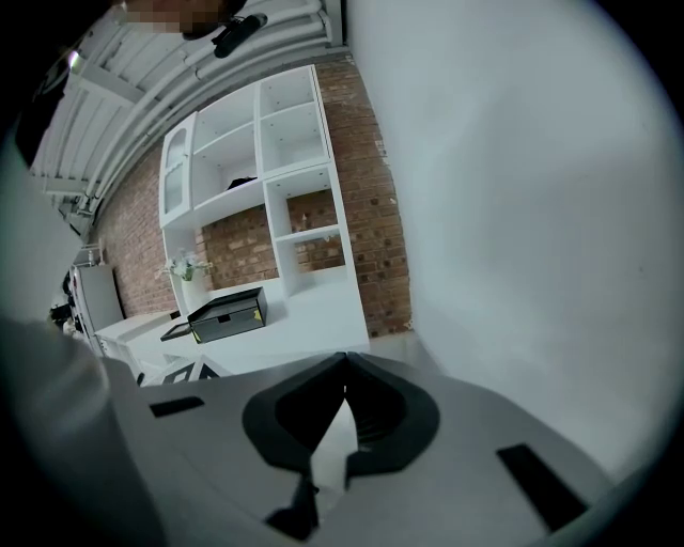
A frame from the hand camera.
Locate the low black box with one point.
(227, 313)
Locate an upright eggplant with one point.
This photo doesn't show any upright eggplant.
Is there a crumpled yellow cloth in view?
no
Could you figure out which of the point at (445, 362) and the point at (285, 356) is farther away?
the point at (445, 362)
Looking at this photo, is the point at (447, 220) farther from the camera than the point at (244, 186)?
no
